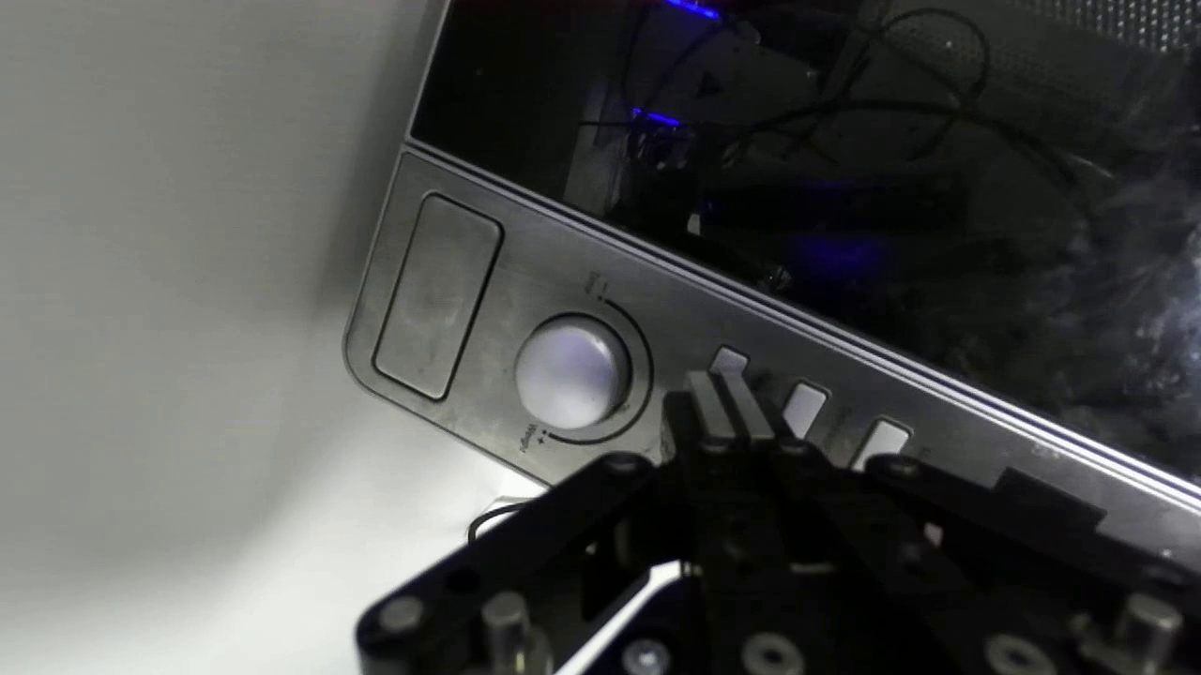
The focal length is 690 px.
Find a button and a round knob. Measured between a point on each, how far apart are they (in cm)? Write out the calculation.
Button: at (729, 359), depth ≈ 18.4 cm
Round knob: at (572, 372), depth ≈ 18.9 cm
Offset in the image plane ≈ 4.2 cm
Depth offset = 18.9 - 18.4 = 0.5 cm
Total distance = √(offset in the image plane² + depth offset²) = √(4.2² + 0.5²) = 4.2 cm
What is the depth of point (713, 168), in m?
0.178
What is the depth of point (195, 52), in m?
0.148
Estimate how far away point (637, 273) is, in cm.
18.8
